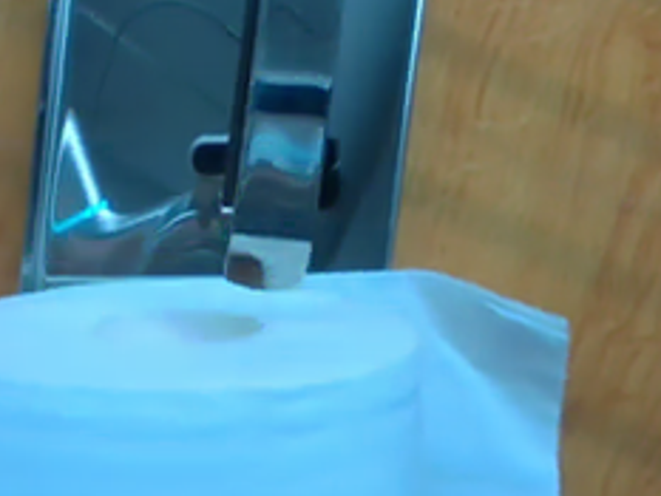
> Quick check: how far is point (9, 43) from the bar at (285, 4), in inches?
3.9
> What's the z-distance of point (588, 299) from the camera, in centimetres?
37.2
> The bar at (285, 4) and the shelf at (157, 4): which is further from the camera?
shelf
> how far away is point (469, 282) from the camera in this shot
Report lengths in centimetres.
36.4
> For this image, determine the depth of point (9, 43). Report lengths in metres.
0.335
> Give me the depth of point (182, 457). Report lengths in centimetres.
20.3
